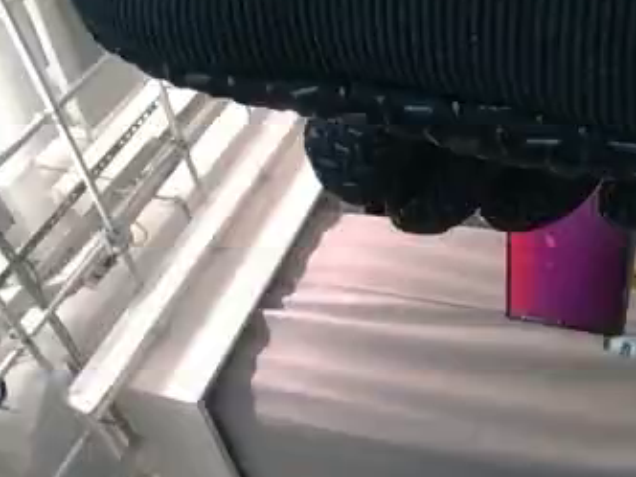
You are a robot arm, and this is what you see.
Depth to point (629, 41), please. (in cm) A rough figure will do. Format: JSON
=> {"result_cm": 6}
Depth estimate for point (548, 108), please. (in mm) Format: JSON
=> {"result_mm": 67}
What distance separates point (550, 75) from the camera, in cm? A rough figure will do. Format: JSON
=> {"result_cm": 7}
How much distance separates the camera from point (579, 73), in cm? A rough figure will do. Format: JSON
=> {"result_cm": 6}
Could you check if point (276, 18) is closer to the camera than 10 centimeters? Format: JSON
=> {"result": true}
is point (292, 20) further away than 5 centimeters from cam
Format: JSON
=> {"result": true}
